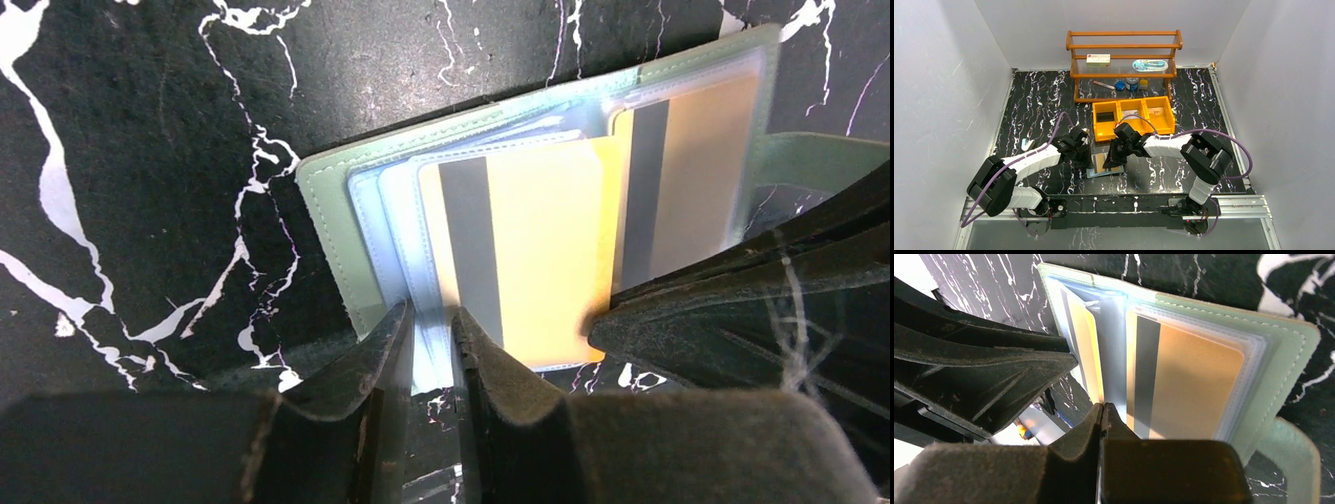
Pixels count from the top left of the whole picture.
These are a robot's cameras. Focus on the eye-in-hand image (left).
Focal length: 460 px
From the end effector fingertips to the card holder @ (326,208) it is 49 mm.
